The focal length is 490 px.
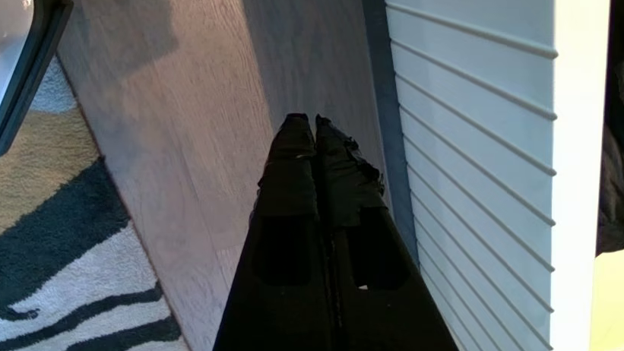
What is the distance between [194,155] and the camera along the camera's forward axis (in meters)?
0.57

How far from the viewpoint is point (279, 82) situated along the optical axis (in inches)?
22.13

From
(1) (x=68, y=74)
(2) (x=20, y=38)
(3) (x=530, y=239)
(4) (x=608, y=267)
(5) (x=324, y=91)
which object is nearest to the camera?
(3) (x=530, y=239)

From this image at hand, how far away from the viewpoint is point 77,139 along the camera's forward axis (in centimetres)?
52.9

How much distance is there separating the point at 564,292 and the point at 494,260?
0.04 metres

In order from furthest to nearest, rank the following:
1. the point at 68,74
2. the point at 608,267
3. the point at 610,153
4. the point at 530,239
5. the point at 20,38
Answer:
1. the point at 68,74
2. the point at 608,267
3. the point at 20,38
4. the point at 610,153
5. the point at 530,239

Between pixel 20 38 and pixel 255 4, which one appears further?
pixel 255 4

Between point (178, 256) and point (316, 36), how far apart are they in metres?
0.33

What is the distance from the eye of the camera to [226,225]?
62.3 cm

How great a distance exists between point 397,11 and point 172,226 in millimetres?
431

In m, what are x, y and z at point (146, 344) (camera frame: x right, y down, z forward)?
(-0.229, 0.234, 0.663)

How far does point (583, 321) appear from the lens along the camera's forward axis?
0.680 ft

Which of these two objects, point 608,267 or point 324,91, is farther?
point 324,91

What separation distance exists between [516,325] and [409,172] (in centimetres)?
12.5

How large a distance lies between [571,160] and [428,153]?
0.379 ft

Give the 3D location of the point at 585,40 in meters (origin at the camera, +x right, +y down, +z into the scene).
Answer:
(0.082, -0.041, 0.153)

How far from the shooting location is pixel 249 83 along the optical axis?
0.56m

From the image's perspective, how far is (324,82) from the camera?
57.5 centimetres

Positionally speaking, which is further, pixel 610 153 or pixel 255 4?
pixel 255 4

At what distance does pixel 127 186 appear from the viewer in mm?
571

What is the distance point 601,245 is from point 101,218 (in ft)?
1.67

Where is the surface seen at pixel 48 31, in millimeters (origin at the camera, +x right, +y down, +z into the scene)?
(-163, -89, 284)

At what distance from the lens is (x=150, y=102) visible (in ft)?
1.76
